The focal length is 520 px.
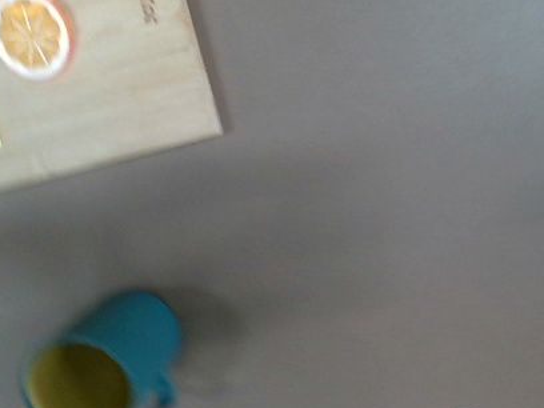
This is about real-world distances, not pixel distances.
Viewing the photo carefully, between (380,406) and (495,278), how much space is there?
0.482 ft

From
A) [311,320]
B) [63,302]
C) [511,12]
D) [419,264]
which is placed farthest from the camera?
[63,302]

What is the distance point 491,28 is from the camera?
35.4 cm

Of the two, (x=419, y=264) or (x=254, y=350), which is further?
(x=254, y=350)

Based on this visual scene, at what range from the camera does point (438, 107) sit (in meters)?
0.371

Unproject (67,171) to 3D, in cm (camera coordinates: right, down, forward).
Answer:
(-15.6, -2.4, 41.9)

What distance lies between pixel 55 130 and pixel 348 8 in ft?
0.765

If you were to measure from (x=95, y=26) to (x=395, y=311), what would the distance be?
0.307m

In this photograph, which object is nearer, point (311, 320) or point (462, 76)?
point (462, 76)

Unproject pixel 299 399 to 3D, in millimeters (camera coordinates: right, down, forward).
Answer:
(24, 169, 438)

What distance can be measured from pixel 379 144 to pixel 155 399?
277 millimetres

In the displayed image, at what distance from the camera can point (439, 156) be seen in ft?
1.239

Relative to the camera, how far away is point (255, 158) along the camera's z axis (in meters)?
0.403

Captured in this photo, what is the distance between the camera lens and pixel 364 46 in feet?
1.221

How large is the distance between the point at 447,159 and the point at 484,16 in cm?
10.2

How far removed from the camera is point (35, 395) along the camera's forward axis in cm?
36.8

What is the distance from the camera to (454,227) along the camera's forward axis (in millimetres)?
385

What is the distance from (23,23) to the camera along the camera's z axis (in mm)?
390

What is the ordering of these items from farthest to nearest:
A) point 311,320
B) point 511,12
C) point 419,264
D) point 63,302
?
point 63,302
point 311,320
point 419,264
point 511,12

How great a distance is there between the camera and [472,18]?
35.5cm

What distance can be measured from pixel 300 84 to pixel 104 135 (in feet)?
0.494

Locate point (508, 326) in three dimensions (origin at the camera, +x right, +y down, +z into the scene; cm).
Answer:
(19.1, 9.8, 39.2)
